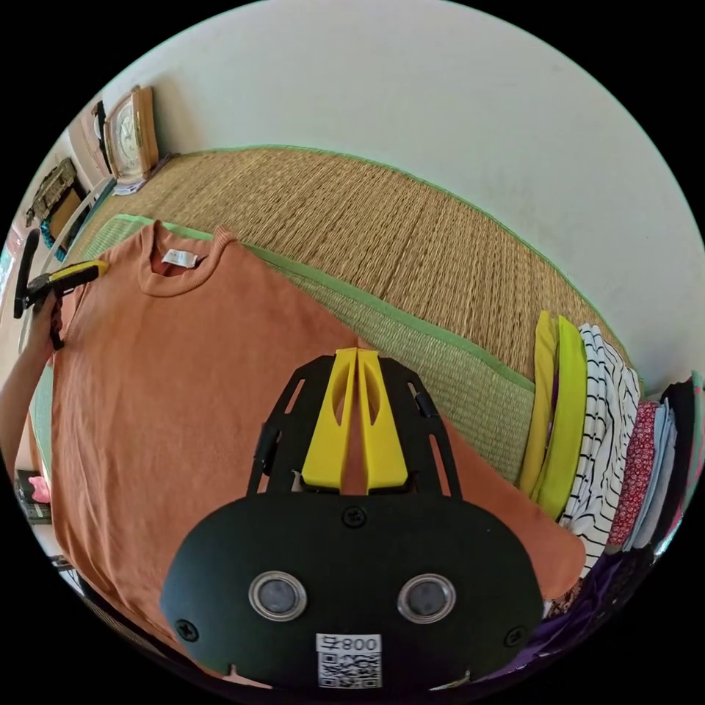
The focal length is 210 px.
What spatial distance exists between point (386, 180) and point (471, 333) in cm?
33.3

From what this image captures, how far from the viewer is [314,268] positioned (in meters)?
0.255

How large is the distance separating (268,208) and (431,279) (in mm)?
293

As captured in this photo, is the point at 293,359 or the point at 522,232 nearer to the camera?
the point at 293,359

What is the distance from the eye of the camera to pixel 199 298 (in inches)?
8.75

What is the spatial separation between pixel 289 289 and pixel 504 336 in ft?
1.008

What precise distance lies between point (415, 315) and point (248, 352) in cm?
20.5

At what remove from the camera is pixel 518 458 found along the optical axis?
21.3 centimetres

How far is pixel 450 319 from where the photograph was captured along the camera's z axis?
25.6cm

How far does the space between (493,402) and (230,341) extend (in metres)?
0.336

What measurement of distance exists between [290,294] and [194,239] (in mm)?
233

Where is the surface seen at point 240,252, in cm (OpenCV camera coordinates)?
(-14.9, -13.5, 22.3)

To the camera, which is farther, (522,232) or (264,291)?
(522,232)

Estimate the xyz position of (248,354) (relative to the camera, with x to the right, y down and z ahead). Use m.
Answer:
(-0.117, -0.003, 0.209)

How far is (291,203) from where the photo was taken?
28.3 cm

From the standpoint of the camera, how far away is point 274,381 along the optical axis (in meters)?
0.203

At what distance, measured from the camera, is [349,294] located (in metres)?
0.251

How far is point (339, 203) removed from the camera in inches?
11.37

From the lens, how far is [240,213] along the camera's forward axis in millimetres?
274

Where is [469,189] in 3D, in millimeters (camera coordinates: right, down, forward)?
(237, -347, 299)

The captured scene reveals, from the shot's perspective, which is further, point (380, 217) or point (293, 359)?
point (380, 217)
